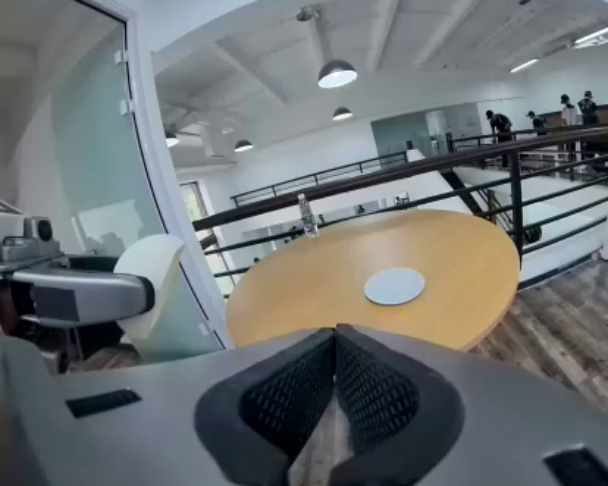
Which is nearer to the camera, would you say: the spot at (492, 176) or the white block @ (159, 285)? Reply in plain English. the white block @ (159, 285)
Depth estimate for the spot at (281, 201), please. A rough figure will do. Reply in plain English. I'd say 1.3 m.
Tell me if the spot at (373, 322) is farther away than the spot at (219, 103). Yes or no? no
What is the direct line distance between the white block @ (159, 285) and the spot at (226, 56)? A rough figure will do. Reply in plain English. My estimate is 4.6 m.
So is the spot at (444, 291) further from the camera than 1 m, would you say? Yes or no? no
What is the distance between the camera and the spot at (394, 91)? A rough figure will do. Reply in plain English. I'd say 5.2 m.
How far is the spot at (226, 56) from where the picture was taken? A rough figure will do. Reply in plain English. Around 3.1 m.
